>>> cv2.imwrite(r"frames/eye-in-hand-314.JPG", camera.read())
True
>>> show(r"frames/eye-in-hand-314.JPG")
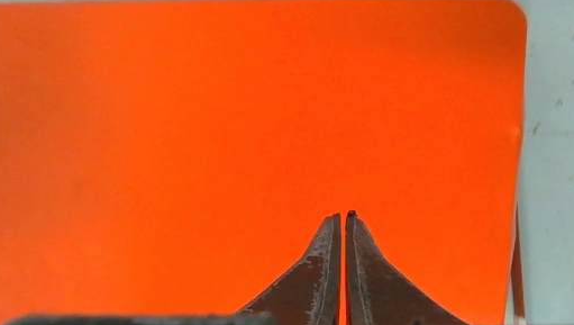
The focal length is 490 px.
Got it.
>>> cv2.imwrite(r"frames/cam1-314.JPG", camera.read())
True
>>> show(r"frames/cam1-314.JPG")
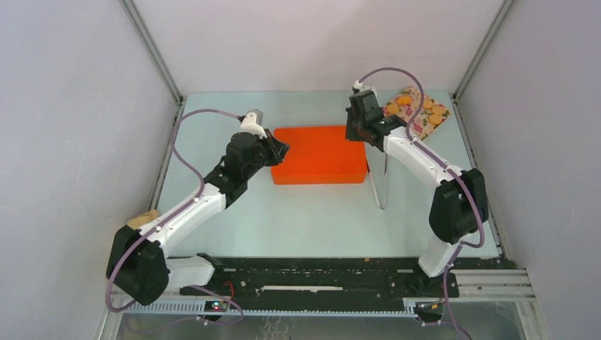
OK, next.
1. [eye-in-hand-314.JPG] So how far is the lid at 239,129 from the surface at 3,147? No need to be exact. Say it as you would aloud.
Fifteen centimetres.
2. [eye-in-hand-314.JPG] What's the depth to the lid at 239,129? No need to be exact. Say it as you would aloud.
Twenty-six centimetres.
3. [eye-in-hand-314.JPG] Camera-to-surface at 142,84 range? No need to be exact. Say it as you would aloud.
Twenty-eight centimetres.
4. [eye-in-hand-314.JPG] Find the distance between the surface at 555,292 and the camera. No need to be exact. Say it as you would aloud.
Twenty-eight centimetres.
